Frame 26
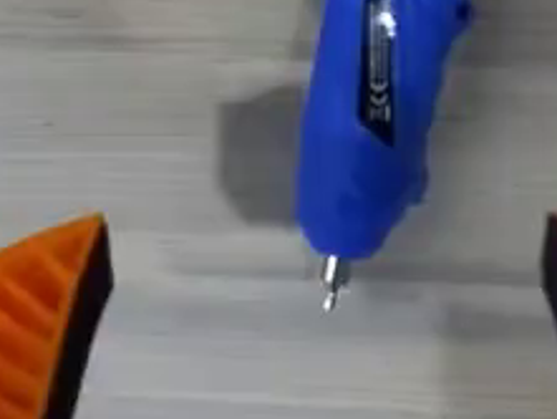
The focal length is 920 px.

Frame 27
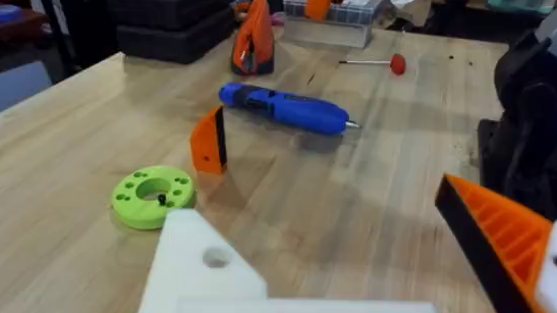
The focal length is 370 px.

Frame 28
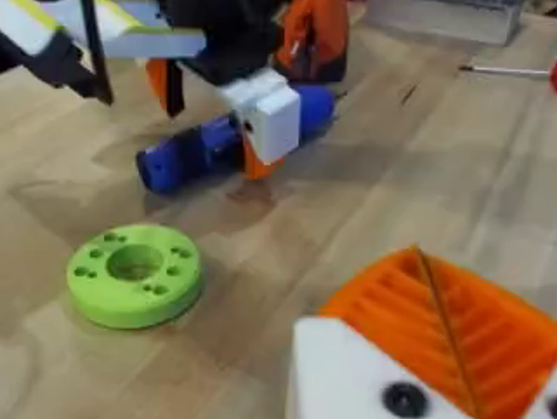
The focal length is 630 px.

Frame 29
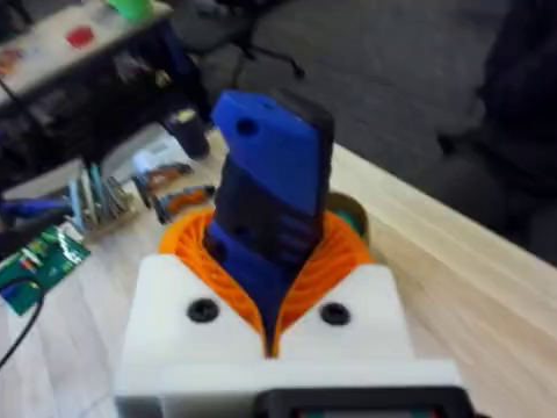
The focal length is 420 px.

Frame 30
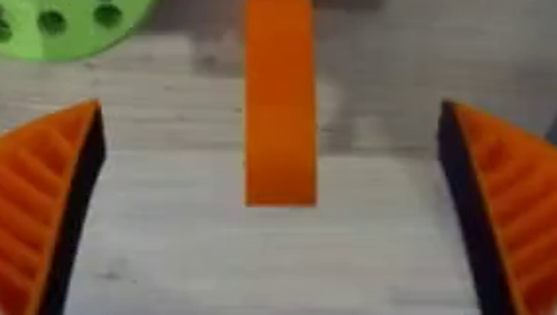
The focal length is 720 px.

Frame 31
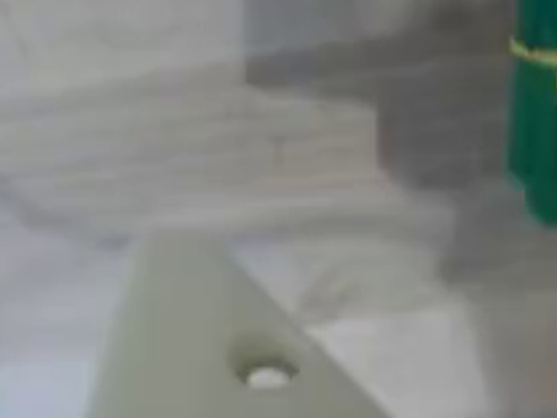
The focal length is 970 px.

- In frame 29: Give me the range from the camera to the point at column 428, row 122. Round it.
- Around 219 cm.
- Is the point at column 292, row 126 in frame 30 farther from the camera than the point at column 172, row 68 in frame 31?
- Nope.
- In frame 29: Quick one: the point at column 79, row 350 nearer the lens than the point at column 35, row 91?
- Yep.
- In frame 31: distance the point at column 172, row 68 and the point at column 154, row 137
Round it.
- Around 2 cm.
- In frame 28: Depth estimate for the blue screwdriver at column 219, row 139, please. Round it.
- Around 53 cm.
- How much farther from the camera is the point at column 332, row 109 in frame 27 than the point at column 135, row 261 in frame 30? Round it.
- 18 cm.
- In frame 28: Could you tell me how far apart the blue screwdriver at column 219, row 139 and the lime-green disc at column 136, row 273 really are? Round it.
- Around 15 cm.
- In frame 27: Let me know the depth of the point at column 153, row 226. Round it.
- Around 38 cm.
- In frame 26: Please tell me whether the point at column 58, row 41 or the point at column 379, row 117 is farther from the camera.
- The point at column 58, row 41.
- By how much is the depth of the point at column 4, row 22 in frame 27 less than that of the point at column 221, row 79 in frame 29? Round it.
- 189 cm.
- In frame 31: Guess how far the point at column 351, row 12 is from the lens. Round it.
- Around 27 cm.
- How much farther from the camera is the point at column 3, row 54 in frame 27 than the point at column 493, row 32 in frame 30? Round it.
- 113 cm.
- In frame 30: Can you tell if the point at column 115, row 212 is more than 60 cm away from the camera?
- Nope.
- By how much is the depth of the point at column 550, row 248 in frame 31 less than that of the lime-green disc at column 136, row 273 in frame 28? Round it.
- 14 cm.
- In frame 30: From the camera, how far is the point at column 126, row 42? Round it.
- Around 26 cm.
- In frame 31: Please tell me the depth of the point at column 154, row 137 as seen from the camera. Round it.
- Around 30 cm.
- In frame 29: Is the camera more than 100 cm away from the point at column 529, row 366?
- Nope.
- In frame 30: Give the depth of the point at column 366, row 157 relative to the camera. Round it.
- Around 30 cm.
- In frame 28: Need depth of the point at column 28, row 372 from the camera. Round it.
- Around 36 cm.
